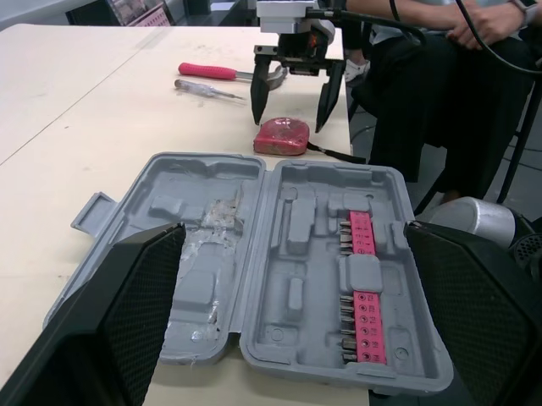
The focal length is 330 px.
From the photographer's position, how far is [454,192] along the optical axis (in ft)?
3.145

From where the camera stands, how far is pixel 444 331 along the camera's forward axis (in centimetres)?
8.1

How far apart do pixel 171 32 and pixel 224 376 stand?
2.409 feet

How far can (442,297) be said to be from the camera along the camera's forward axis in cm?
8.2

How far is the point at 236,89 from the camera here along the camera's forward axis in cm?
49.7

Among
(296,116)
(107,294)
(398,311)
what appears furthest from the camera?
(296,116)

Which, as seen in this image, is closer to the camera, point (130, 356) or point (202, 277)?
point (130, 356)

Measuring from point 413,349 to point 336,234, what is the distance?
0.333ft

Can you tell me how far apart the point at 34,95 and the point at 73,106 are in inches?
3.45

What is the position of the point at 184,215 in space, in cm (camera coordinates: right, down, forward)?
(-7.3, 0.8, 29.2)

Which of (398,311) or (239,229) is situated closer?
(398,311)

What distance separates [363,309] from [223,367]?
0.095 m

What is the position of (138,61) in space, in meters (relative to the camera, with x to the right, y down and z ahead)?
(-0.231, -0.260, 0.596)

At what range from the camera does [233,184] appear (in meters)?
0.323

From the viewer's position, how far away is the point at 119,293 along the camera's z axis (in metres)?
0.062

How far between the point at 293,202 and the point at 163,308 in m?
0.219

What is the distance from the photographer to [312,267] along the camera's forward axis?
25.7cm

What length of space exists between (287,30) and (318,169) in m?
0.133

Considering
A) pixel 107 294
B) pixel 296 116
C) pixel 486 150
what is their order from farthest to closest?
1. pixel 486 150
2. pixel 296 116
3. pixel 107 294

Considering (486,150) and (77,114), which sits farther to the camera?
(486,150)

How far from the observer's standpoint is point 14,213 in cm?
31.4

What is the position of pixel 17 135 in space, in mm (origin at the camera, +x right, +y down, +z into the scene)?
(-315, -90, 421)

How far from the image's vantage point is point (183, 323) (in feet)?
0.736
